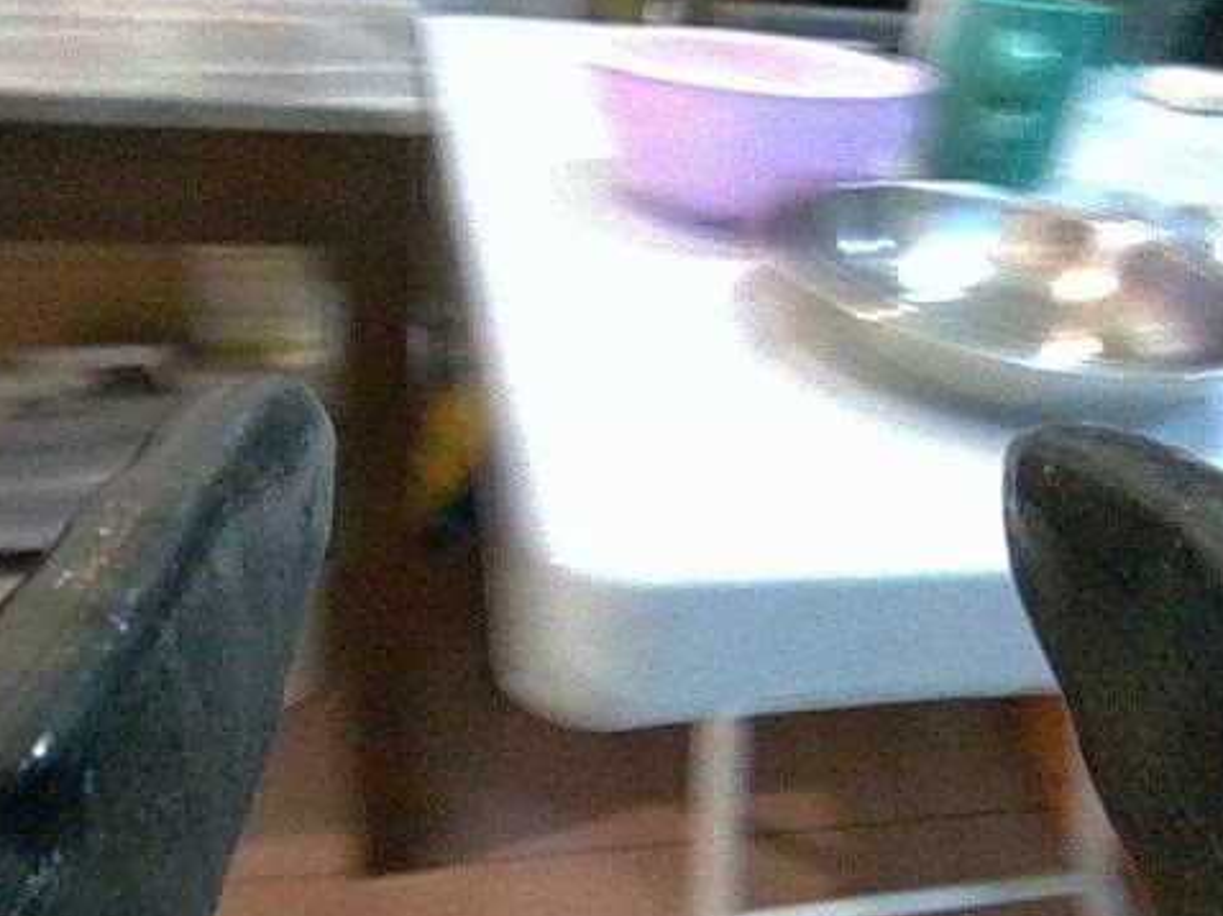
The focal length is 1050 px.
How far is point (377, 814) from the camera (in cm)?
91.1
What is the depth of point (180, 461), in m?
0.078
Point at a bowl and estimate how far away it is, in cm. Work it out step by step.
Pixel: (730, 121)
Edge pixels: (602, 111), (904, 145)
Size in pixels = √((904 - 602)² + (145 - 111)²) = 304 px
Physical size ≈ 12.3 cm
Distance = focal length · physical size / size in pixels = 1050 · 12.3 / 304 = 42.5 cm
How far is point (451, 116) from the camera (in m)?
0.580
